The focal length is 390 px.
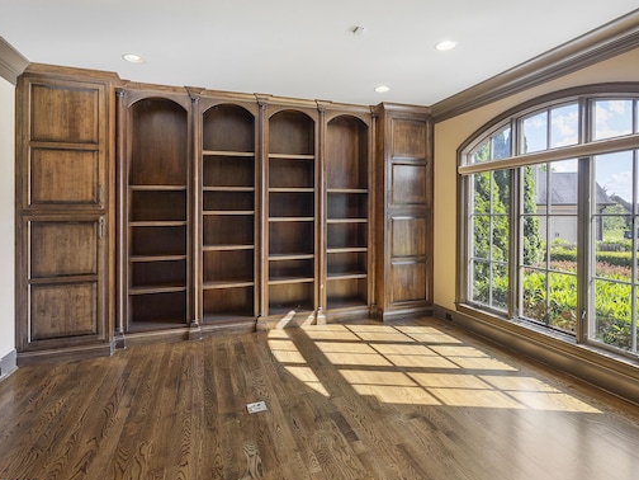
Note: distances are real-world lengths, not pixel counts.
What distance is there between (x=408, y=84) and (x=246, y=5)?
2078 millimetres

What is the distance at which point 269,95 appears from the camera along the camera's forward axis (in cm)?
446

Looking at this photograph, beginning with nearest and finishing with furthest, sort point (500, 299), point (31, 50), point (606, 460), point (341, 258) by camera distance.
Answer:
point (606, 460) → point (31, 50) → point (500, 299) → point (341, 258)

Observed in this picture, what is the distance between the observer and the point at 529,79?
348 cm

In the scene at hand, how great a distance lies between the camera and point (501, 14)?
8.37 ft

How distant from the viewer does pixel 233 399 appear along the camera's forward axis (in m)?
2.90

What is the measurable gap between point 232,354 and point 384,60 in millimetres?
3083

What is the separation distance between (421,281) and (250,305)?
224 cm

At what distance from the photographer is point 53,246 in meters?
3.67

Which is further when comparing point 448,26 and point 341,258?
point 341,258

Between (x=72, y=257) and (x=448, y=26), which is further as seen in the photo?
(x=72, y=257)

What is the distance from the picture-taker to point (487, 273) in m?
4.27

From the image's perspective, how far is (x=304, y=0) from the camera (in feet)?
8.01

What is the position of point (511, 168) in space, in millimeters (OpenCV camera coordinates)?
(1926, -716, 3787)

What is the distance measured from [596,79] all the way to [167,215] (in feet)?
14.0

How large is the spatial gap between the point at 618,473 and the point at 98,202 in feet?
14.4

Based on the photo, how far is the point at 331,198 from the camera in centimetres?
512

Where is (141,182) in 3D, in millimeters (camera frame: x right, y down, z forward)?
(-1966, -639, 4355)

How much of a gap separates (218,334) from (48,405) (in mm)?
1770

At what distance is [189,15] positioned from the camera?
8.76 feet

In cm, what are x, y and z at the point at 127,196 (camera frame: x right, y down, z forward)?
(-198, -45, 407)

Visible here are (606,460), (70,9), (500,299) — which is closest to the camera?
(606,460)

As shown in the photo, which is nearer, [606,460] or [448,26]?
[606,460]
